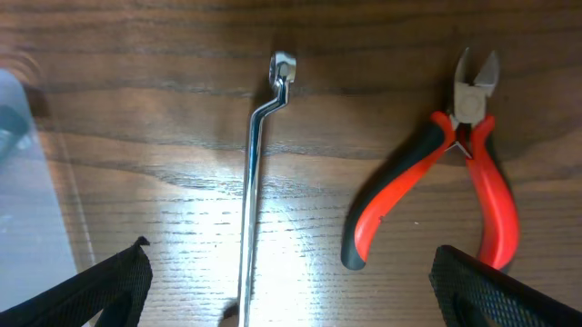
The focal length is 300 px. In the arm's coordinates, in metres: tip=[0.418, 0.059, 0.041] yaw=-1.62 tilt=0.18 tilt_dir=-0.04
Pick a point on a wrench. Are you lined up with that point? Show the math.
Wrench: pixel (253, 182)
Going straight down, the gripper lands at: (288, 207)
Gap right in the picture ≈ -0.017 m
Gap up in the picture ≈ 0.014 m
Picture right, in the arm's axes = (cos(yaw), sin(yaw)) = (cos(-1.62), sin(-1.62)) = (-0.049, -0.999)
Picture up, in the arm's axes = (-sin(yaw), cos(yaw)) = (0.999, -0.049)
Move = gap right · picture right + gap up · picture up = -0.017 · (-0.049, -0.999) + 0.014 · (0.999, -0.049) = (0.015, 0.016) m
New position = tip + move = (0.418, 0.059) + (0.015, 0.016) = (0.433, 0.075) m
Distance to move = √(0.015² + 0.016²) = 0.022 m
Lined up (within 0.02 m)? 0.022 ≥ 0.02, so no
